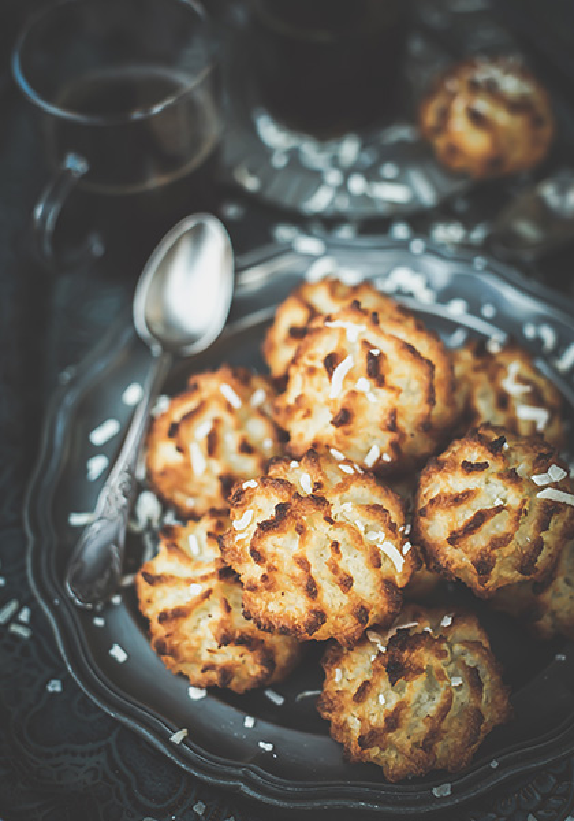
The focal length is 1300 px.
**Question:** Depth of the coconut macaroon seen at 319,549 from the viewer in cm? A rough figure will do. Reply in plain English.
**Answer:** The camera sees the coconut macaroon seen at 319,549 at a depth of 34 centimeters.

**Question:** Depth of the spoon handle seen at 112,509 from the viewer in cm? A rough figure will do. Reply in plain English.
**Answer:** The camera sees the spoon handle seen at 112,509 at a depth of 38 centimeters.

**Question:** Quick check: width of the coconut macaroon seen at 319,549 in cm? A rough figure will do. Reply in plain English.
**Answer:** Width-wise, the coconut macaroon seen at 319,549 comes in at 5 centimeters.

